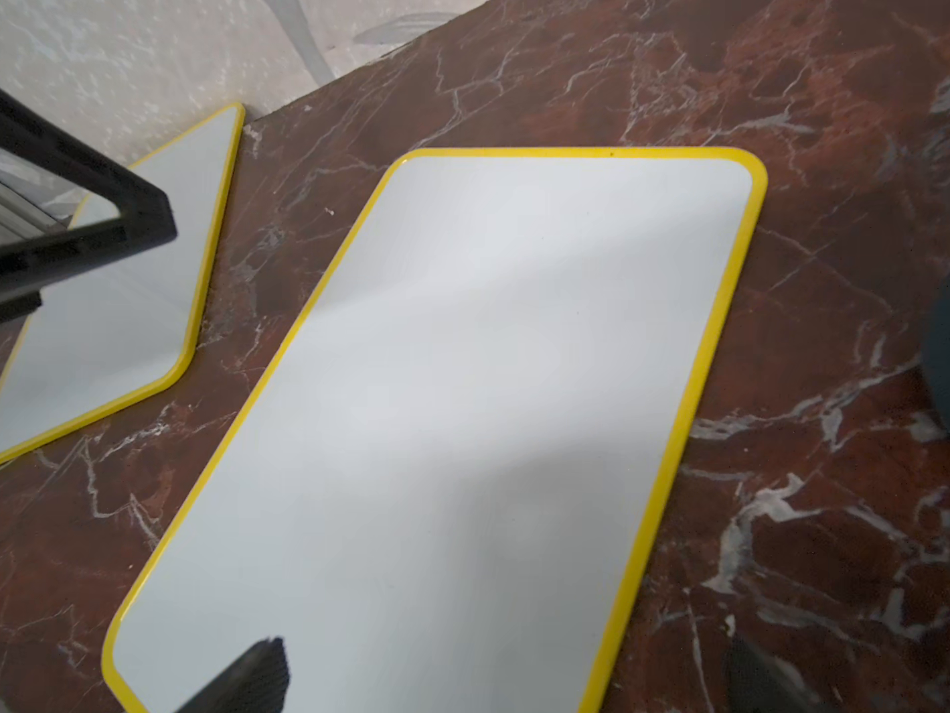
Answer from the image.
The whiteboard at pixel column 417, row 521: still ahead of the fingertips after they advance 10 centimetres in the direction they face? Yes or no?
no

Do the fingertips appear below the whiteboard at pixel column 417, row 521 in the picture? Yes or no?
Yes.

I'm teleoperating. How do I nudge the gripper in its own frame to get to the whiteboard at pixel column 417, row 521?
Go 0.035 metres left, 0.031 metres down and 0.079 metres forward.

